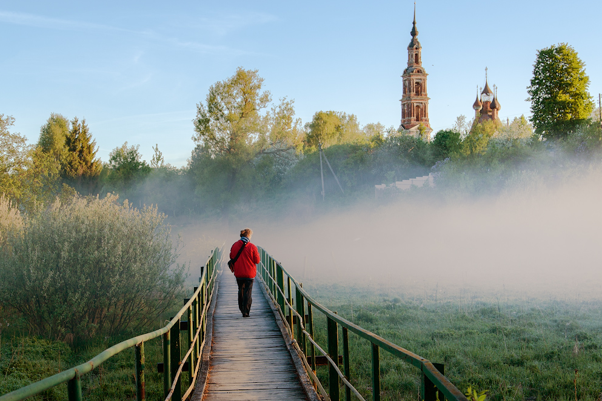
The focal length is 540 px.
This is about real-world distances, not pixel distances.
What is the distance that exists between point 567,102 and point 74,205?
1510 inches

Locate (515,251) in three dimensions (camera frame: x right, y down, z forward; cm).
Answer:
(1303, 322, 3437)

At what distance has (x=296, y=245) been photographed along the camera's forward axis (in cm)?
4716

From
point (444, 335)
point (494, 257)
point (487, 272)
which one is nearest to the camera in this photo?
point (444, 335)

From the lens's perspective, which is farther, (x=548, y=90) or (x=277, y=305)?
(x=548, y=90)

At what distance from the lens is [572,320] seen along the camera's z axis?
1511cm

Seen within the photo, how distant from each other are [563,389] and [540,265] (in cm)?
2242

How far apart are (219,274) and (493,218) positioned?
2408 centimetres

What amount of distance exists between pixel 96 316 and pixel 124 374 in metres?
3.11

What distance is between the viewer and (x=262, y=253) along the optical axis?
68.2 feet

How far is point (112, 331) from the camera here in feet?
46.9

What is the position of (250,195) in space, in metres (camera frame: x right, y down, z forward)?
(-4.69, -0.42, 49.01)

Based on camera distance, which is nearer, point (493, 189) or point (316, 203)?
point (493, 189)

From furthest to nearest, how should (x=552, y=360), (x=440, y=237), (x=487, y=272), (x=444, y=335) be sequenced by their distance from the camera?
(x=440, y=237) → (x=487, y=272) → (x=444, y=335) → (x=552, y=360)

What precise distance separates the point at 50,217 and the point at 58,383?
43.4 ft

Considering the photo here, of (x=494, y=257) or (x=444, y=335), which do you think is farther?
(x=494, y=257)

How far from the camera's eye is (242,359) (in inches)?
322

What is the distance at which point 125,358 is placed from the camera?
43.0 feet

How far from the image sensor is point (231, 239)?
4654cm

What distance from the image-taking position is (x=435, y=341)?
12702mm

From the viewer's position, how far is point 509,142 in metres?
45.8

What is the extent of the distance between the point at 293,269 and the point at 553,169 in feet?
65.9

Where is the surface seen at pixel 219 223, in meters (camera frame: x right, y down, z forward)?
(-7.70, 2.23, 50.38)
